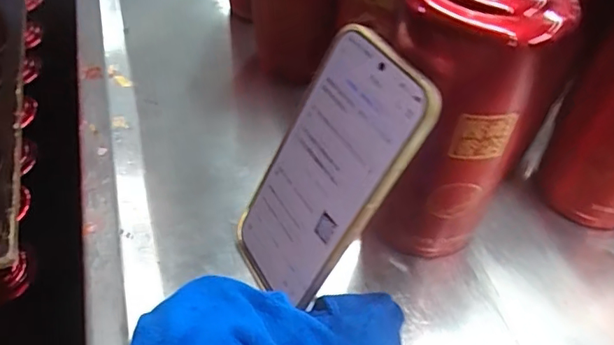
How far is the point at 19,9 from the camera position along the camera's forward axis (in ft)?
2.550

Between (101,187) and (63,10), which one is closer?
(101,187)

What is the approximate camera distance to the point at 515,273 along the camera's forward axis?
0.337 meters

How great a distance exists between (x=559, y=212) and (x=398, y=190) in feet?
0.460

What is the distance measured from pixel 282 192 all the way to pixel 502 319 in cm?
15.4

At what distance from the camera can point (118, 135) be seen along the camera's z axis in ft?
1.338

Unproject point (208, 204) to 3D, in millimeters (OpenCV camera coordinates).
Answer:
(-72, 23, 378)

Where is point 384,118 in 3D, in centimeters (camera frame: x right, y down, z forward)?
(3.7, -2.6, 25.1)

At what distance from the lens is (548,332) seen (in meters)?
0.308

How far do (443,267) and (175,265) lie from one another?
0.175 meters

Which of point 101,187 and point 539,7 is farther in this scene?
point 101,187

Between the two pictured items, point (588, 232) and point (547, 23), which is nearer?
point (547, 23)

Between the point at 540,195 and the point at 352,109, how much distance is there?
0.195 metres

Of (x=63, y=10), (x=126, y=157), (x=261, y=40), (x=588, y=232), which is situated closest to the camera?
(x=588, y=232)

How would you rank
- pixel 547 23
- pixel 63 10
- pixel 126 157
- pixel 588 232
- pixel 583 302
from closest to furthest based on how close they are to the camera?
pixel 547 23
pixel 583 302
pixel 588 232
pixel 126 157
pixel 63 10

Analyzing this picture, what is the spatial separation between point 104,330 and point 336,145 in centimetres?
17.2

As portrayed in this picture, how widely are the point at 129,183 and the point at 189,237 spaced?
0.069 m

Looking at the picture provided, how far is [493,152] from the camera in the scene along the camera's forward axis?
0.268 m

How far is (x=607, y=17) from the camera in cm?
28.9

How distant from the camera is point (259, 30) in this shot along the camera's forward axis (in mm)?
471

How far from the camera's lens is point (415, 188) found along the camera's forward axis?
0.307 metres

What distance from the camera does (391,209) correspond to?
32.6 centimetres

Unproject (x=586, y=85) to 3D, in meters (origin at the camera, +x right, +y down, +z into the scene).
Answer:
(0.173, -0.054, 0.321)
